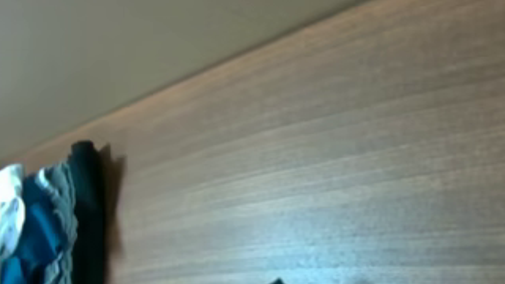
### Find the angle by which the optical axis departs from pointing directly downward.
about 48 deg

